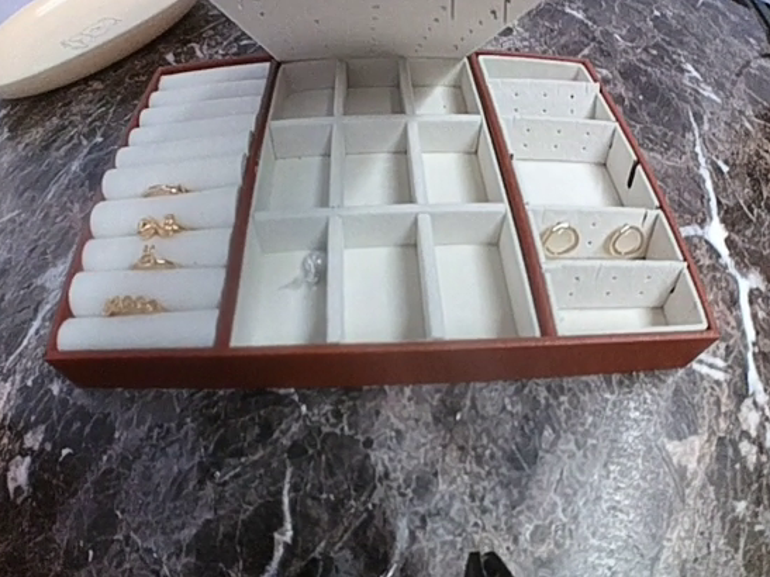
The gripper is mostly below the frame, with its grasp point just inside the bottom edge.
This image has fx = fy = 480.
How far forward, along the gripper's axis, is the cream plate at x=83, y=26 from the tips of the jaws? Approx. 279mm.
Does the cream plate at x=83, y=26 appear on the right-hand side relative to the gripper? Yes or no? No
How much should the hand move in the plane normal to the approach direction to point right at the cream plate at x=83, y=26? Left by 244mm / up by 185mm.
